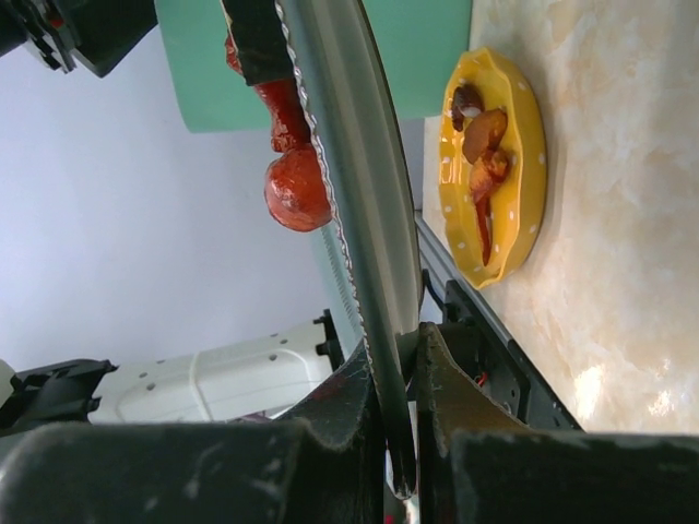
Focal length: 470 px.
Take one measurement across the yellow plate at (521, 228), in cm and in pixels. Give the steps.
Physical size ≈ 17.8 cm
Edges: (493, 51), (493, 282)
Size in pixels = 282 − 51 = 231 px
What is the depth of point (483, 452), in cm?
3.3
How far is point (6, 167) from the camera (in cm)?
57.7
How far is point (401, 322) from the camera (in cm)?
10.0
